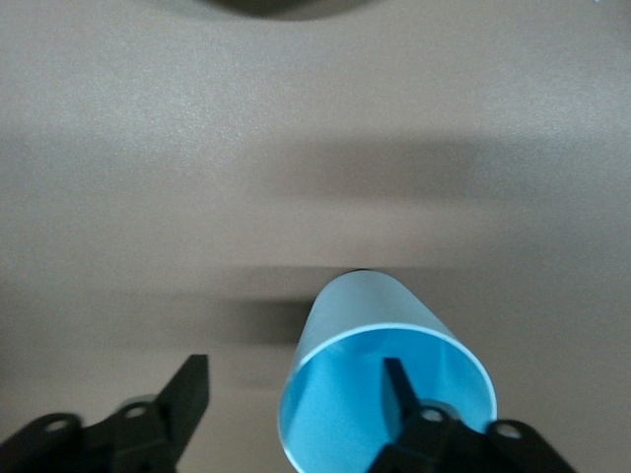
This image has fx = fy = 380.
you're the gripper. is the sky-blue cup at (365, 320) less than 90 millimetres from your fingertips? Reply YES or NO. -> YES
